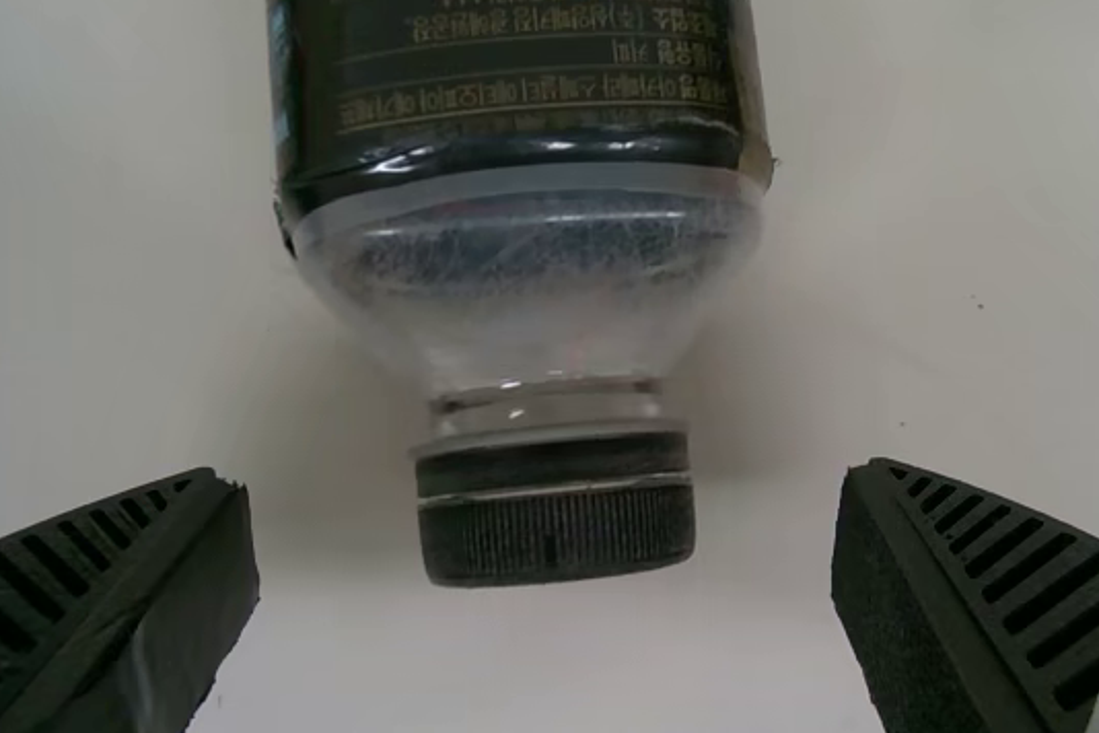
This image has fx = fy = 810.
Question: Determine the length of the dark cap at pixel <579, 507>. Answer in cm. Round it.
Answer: 4

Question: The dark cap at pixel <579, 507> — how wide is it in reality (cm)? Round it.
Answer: 2

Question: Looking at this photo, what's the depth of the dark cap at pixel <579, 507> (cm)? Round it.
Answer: 11

